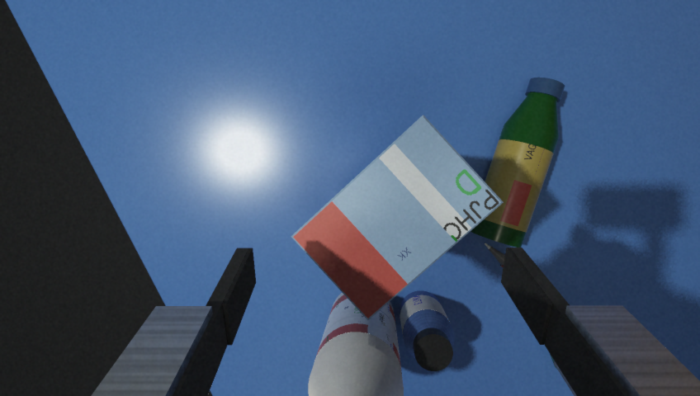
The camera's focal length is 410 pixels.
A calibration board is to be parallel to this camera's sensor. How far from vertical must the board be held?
85°
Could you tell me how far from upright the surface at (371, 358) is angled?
26°
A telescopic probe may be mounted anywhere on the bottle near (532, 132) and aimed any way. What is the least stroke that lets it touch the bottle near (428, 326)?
2.9 inches
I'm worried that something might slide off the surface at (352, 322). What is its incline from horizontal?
90°
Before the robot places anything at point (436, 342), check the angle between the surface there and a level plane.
0°
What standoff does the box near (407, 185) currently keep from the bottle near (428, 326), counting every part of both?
2.8 inches
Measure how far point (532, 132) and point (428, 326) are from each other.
7.3 inches
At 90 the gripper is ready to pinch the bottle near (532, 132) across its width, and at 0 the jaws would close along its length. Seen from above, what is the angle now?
73°
